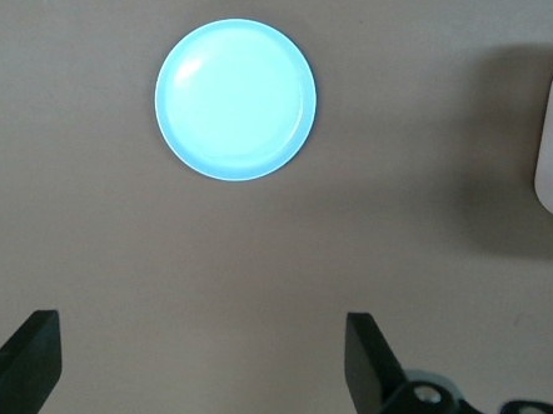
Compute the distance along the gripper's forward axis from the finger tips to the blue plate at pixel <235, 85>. Approximately 41.9 cm.
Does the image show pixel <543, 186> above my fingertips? Yes.
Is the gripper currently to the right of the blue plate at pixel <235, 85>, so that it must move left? no
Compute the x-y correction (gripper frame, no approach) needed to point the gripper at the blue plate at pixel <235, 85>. Right by 1.3 cm and up by 11.0 cm.
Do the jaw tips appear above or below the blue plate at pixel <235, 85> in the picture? Below.
